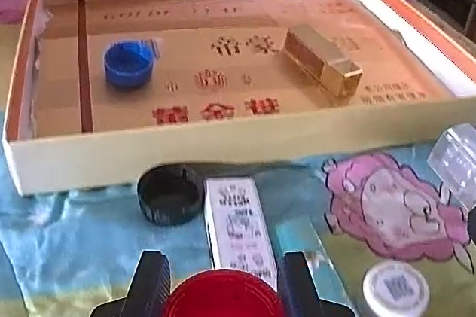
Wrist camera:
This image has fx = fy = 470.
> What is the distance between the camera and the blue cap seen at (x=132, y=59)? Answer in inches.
11.1 inches
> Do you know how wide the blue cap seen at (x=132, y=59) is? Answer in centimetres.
3.0 centimetres
